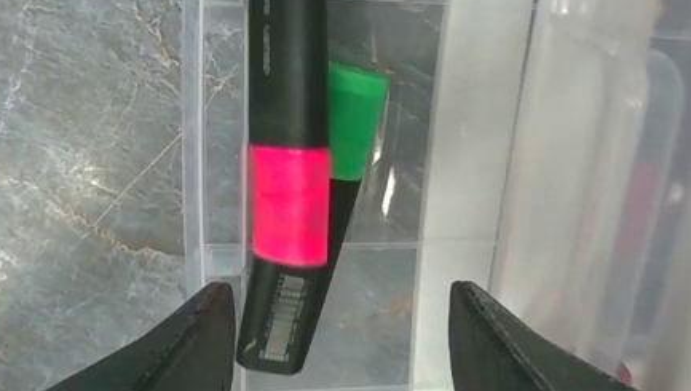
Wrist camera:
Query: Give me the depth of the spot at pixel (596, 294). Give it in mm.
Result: 151 mm
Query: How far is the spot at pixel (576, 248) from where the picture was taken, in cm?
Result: 16.0 cm
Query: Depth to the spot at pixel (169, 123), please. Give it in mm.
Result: 220 mm
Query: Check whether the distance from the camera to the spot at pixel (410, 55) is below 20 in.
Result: yes
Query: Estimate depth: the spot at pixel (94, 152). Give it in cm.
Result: 21.8 cm
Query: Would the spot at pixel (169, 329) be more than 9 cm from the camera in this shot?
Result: yes
